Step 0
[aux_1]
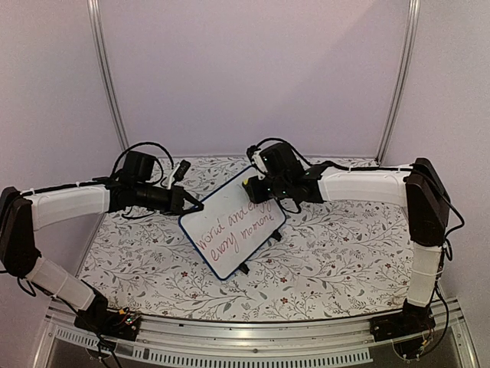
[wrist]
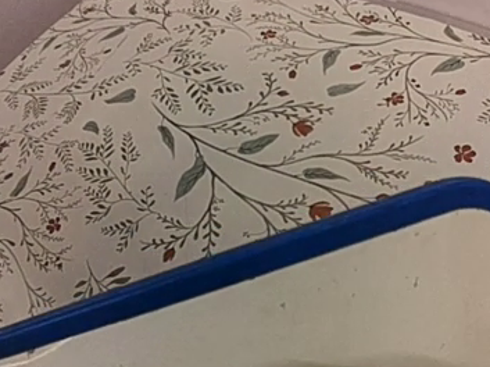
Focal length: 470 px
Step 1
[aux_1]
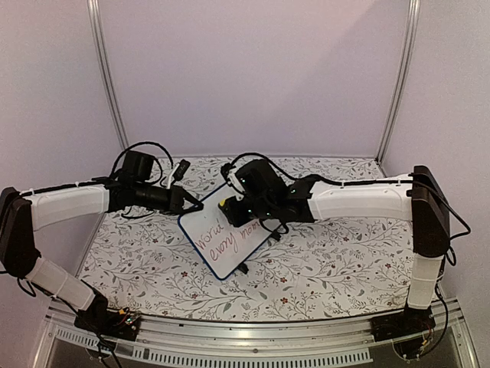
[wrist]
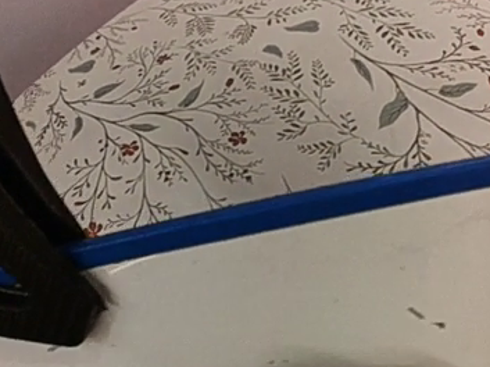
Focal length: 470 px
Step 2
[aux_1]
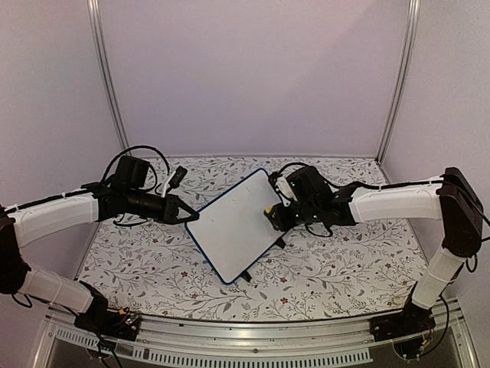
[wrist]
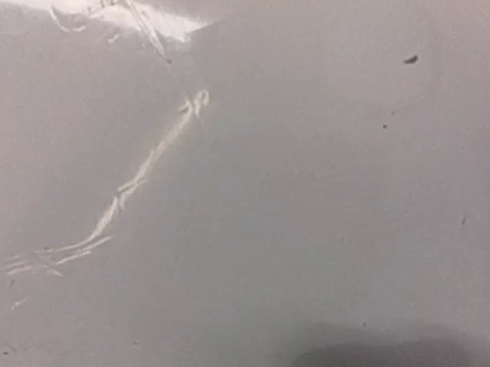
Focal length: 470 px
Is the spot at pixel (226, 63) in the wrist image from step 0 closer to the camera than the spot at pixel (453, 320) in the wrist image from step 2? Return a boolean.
false

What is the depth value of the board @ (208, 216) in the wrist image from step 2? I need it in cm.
10.4

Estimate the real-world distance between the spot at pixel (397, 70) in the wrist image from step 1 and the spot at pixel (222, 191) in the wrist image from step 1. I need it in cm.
16.4

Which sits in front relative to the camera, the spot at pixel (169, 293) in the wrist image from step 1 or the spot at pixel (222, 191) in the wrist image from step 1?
spot at pixel (169, 293) in the wrist image from step 1

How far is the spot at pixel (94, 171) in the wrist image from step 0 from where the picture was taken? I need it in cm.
36.8

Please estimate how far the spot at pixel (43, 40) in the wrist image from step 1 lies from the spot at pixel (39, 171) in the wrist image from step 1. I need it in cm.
46.3

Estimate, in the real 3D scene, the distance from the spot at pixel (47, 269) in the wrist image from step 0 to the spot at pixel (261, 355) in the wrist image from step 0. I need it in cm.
27.6

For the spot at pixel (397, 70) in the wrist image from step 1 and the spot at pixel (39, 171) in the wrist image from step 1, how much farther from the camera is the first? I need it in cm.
23.8

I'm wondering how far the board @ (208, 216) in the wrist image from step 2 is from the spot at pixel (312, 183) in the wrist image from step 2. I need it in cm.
2.4

